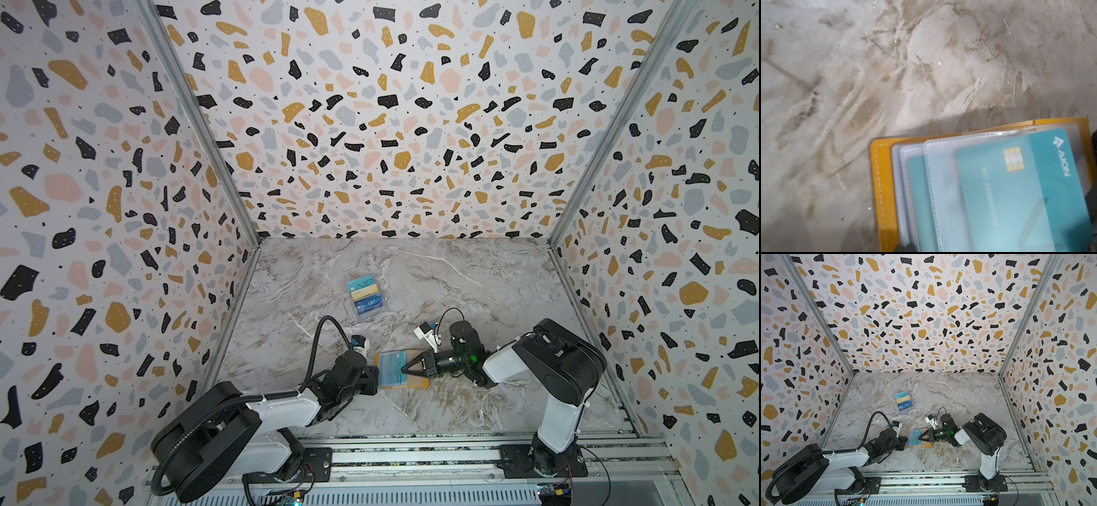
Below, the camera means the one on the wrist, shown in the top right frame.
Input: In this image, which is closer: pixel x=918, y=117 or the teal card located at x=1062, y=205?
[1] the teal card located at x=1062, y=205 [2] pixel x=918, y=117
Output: 1
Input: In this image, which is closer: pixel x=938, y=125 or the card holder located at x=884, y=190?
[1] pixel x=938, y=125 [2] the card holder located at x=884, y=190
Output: 2
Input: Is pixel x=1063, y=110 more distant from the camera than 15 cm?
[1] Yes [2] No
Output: 1
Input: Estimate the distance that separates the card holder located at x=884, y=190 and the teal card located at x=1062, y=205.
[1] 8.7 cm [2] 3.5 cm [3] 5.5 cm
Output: 1
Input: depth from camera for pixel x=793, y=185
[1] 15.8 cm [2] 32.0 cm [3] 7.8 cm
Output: 3
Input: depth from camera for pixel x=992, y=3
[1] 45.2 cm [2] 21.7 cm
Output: 2
